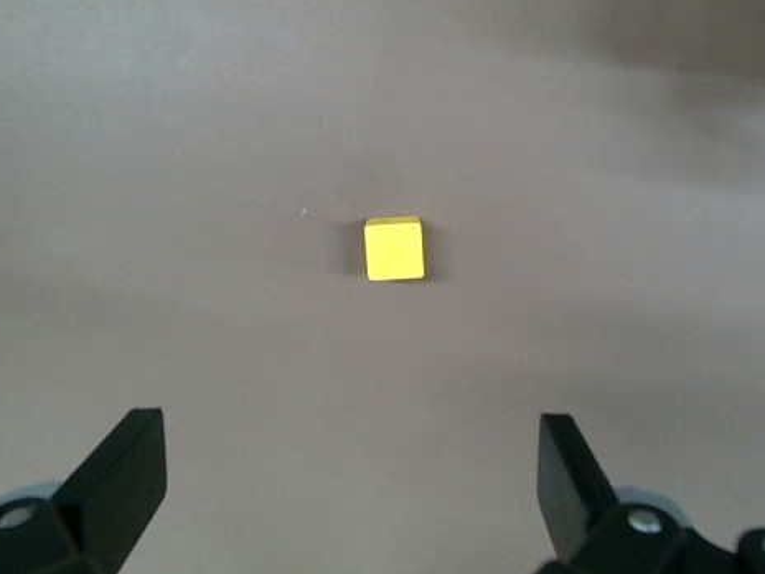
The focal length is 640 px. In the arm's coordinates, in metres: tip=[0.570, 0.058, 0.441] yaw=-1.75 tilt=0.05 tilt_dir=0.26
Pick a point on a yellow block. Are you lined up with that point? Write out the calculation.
Yellow block: at (393, 236)
Where the gripper would land: (393, 233)
Error right in the picture ≈ -0.001 m
Error up in the picture ≈ -0.002 m
Picture right, in the arm's axes = (cos(yaw), sin(yaw)) = (cos(-1.75), sin(-1.75)) = (-0.178, -0.984)
Picture up, in the arm's axes = (-sin(yaw), cos(yaw)) = (0.984, -0.178)
Move = error right · picture right + error up · picture up = -0.001 · (-0.178, -0.984) + (-0.002) · (0.984, -0.178) = (-0.002, 0.001) m
New position = tip + move = (0.570, 0.058) + (-0.002, 0.001) = (0.568, 0.059) m
Length of the move = √((-0.002)² + 0.001²) = 0.002 m
Lined up (within 0.02 m)? 0.002 < 0.02, so yes
